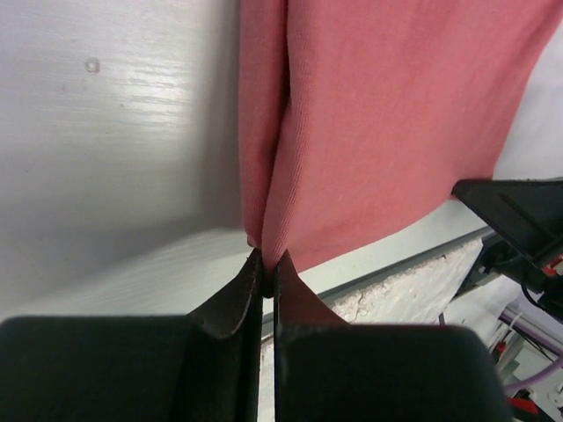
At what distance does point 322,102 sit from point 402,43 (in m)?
0.057

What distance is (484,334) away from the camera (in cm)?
75.8

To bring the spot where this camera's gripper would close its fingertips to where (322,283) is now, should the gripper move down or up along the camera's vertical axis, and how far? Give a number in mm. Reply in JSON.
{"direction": "down", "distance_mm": 25}

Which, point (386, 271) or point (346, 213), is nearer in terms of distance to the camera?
point (346, 213)

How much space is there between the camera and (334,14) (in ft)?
0.438

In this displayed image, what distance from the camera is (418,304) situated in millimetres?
376

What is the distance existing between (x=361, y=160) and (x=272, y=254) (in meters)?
0.085

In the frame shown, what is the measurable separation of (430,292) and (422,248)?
80mm

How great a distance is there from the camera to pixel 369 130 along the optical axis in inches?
7.22

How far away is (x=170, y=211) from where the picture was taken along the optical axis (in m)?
0.142

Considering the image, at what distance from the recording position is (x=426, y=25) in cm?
17.0

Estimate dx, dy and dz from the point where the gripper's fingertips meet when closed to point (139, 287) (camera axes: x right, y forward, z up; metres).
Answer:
(-0.058, 0.003, -0.008)

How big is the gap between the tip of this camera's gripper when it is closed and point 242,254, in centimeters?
3.6

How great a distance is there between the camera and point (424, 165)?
0.236 m

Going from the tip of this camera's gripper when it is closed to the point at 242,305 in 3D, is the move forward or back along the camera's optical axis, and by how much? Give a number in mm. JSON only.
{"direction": "back", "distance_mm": 60}

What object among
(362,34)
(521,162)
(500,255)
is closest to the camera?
(362,34)

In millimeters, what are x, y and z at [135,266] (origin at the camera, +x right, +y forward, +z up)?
(-65, 145, -23)

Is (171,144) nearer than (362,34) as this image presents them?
Yes

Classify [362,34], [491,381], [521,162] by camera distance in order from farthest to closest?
[521,162] → [362,34] → [491,381]

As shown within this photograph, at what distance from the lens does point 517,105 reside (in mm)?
270

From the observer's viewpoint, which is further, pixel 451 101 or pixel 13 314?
pixel 451 101

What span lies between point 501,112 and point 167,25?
25.7 cm

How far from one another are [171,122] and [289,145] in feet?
0.153

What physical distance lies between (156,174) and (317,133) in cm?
7.0

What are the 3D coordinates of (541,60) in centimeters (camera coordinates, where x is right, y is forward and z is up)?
(20.9, 27.9, 12.6)

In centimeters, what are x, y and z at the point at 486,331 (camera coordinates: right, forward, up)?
(43.8, 74.8, -25.8)

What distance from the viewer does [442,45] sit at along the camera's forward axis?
0.185 m
